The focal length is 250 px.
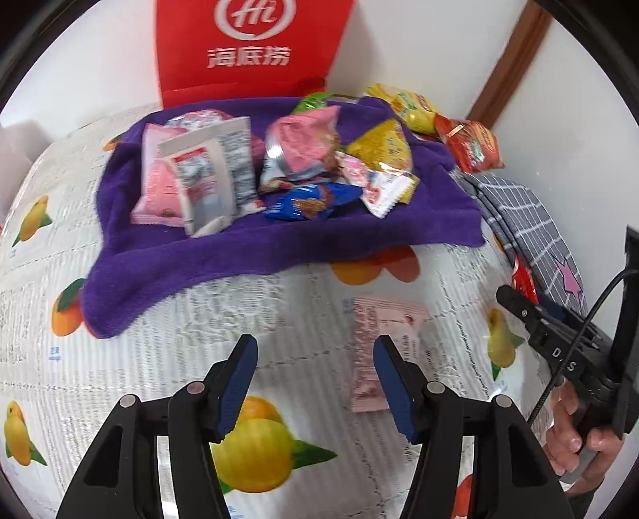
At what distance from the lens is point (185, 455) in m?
0.044

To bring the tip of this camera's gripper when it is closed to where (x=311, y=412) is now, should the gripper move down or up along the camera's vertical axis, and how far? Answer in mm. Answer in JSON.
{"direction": "down", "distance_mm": 48}

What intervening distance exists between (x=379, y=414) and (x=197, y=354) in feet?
0.408

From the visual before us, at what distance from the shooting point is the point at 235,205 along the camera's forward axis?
169 millimetres

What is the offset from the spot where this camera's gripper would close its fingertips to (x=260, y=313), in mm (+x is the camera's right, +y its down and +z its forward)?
(-36, -11, 26)

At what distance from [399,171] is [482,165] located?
0.253m

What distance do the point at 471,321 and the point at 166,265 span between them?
9.82 inches

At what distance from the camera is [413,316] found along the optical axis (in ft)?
0.572

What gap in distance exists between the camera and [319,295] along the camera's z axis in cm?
17.0

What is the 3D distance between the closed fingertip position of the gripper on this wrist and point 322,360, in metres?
0.029

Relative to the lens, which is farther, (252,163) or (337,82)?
(337,82)

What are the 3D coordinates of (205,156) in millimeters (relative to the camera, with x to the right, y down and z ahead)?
(-70, -77, 131)

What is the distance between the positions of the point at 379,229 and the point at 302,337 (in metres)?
0.094

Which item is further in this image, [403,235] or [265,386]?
[403,235]

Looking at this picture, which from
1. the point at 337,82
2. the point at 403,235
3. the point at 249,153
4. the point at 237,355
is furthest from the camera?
the point at 337,82

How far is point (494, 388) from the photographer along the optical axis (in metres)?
0.163

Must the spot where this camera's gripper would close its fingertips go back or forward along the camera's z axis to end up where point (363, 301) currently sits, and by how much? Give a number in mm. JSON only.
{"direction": "forward", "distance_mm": 34}

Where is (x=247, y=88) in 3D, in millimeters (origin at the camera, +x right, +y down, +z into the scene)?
(-84, -236, 230)

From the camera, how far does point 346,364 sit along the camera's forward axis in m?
0.154

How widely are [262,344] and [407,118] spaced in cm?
37.4

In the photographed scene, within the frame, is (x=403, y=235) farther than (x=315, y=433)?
Yes

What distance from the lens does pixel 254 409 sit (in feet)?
0.421

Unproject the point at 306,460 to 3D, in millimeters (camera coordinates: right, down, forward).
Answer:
(-5, 112, 119)

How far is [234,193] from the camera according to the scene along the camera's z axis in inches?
6.34

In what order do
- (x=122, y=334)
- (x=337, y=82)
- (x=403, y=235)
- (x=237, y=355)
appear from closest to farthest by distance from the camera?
(x=237, y=355) → (x=122, y=334) → (x=403, y=235) → (x=337, y=82)

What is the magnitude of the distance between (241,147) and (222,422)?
0.163 m

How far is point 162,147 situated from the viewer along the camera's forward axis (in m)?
0.110
